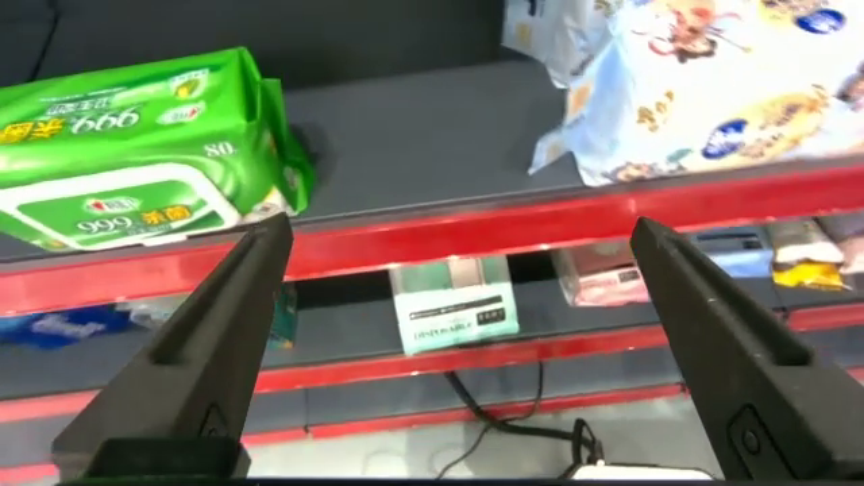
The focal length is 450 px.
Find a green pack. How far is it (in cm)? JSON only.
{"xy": [135, 149], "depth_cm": 23.1}
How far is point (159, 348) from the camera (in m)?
0.083
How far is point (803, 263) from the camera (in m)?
0.687
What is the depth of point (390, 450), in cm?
107.1
